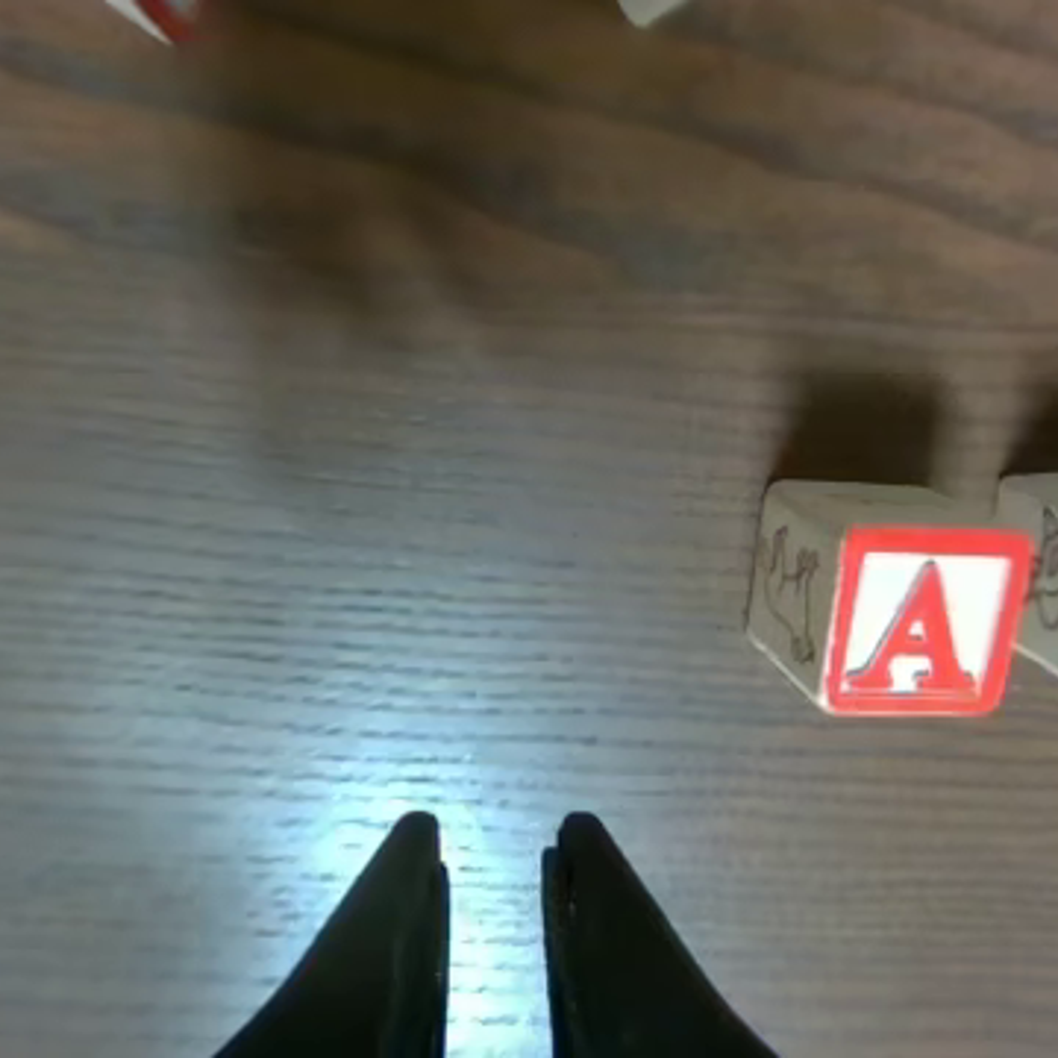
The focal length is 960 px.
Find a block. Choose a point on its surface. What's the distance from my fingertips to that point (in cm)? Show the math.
Where the fingertips would meet: at (479, 868), depth: about 9.5 cm
Block: at (889, 577), depth: about 13.7 cm
Forward = object depth - fingertip depth = 13.7 - 9.5 = 4.2 cm
Right of the fingertips: about 5.8 cm
Down from the fingertips: about -2.7 cm
Straight-line distance = sqrt(forward^2 + right^2 + down^2) = sqrt(4.2^2 + 5.8^2 + (-2.7)^2) = 7.7 cm
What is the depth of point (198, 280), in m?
0.14
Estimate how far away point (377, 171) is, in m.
0.14
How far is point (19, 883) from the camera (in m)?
0.17
